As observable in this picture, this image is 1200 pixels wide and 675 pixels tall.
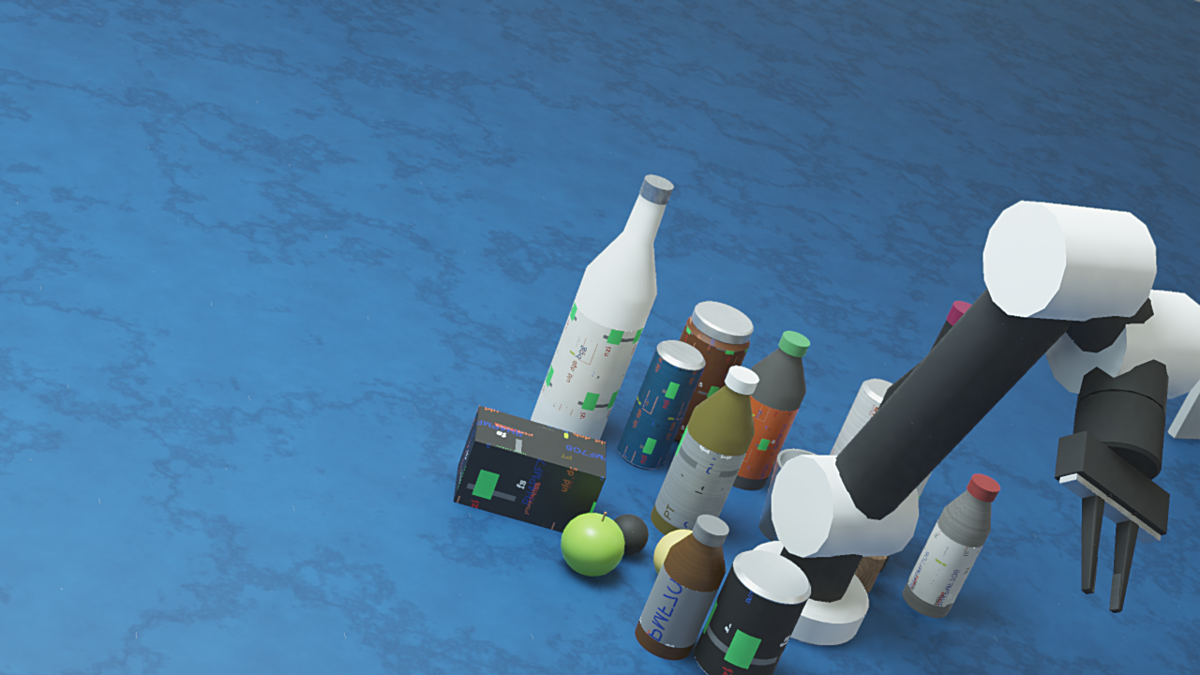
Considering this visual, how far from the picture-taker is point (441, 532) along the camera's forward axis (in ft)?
5.82

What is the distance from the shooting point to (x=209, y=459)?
1.75 metres

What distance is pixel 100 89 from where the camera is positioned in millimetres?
2361

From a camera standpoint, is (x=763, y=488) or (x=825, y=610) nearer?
(x=825, y=610)

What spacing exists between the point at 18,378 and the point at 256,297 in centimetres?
33.5

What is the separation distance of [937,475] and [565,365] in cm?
51.6

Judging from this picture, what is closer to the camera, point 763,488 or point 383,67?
point 763,488

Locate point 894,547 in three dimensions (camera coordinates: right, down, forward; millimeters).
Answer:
(281, 200, 1807)

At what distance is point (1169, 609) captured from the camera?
2109 millimetres

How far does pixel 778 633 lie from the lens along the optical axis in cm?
168.1

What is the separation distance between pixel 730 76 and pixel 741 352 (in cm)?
128.7

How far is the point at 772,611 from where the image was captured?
1.67m

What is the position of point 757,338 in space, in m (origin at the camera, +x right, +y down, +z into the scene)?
(0.197, 0.002, 2.363)

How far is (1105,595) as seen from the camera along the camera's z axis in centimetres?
208.9

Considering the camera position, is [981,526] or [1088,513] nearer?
[1088,513]

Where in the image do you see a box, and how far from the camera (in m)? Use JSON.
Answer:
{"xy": [529, 471], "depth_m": 1.807}

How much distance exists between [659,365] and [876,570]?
0.30 meters

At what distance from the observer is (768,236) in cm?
266.2
